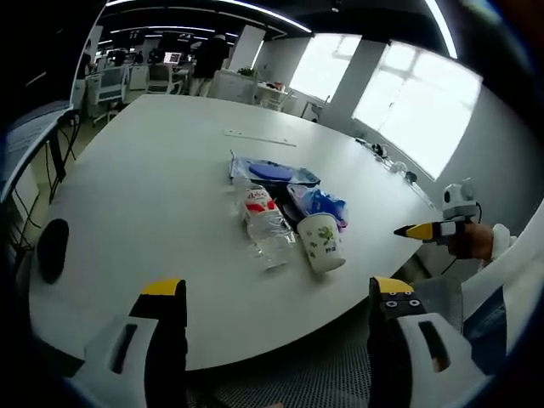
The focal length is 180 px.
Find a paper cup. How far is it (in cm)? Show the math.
Position in the image: (318, 229)
Edge pixels: (313, 214), (330, 270)
Size in the image = √((330 − 313)² + (270 − 214)²) = 59 px
True size ≈ 9.3 cm
Depth = focal length × true size ÷ size in the image = 180 × 9.3 ÷ 59 = 28.4 cm
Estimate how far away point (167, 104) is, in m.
0.642
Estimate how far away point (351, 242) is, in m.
0.364
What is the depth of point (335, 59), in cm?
279.8
